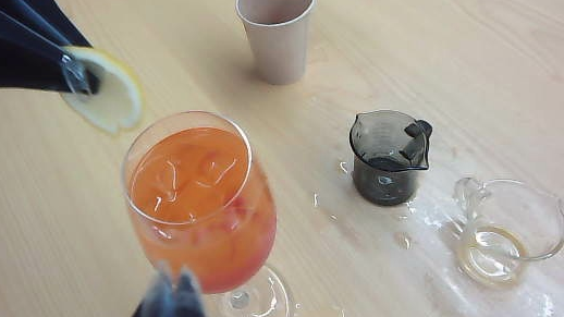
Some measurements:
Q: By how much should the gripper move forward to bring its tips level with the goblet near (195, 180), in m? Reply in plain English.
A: Along where the gripper points, the separation between its tips and the goblet near (195, 180) is 0.127 m.
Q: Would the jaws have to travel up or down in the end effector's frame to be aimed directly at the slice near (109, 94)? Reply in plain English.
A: In the gripper frame, the vertical direction toward the slice near (109, 94) is down.
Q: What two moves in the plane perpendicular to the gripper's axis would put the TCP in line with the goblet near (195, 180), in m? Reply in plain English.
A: In gripper coordinates, pointing the fingers straight at the goblet near (195, 180) calls for a shift of 0.007 m left and 0.087 m down.
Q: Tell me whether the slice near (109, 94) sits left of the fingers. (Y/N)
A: Y
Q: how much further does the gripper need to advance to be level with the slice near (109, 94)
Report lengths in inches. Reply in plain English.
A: The slice near (109, 94) lies ahead of the gripper tips, along the gripper axis, by 4.9 in.
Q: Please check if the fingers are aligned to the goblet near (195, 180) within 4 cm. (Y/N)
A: N
